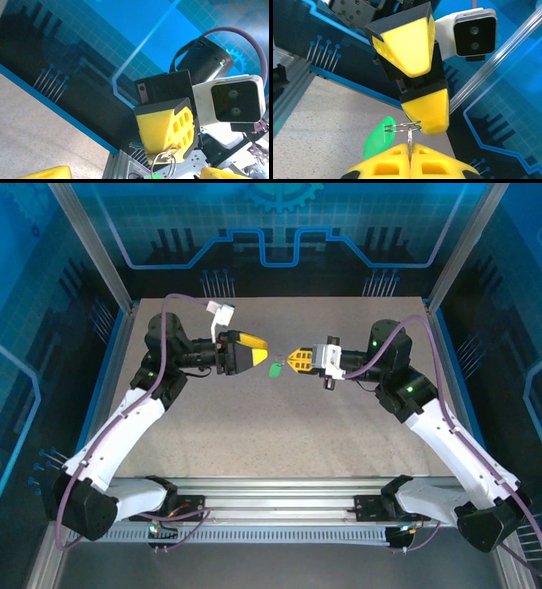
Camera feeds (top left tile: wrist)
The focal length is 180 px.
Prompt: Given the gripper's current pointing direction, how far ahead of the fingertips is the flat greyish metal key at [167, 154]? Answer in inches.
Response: Approx. 1.7 inches

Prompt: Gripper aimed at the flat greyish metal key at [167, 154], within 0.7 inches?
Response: No

